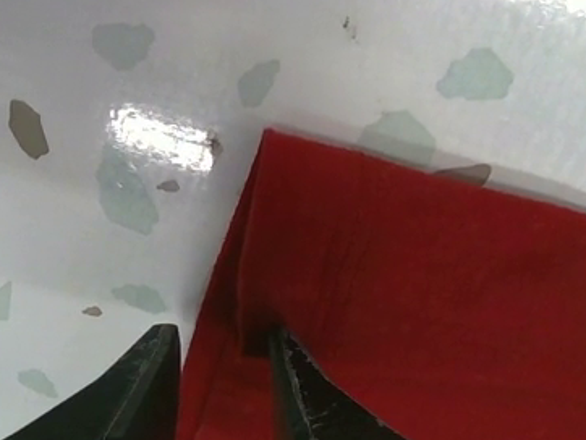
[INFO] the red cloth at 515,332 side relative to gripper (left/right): right
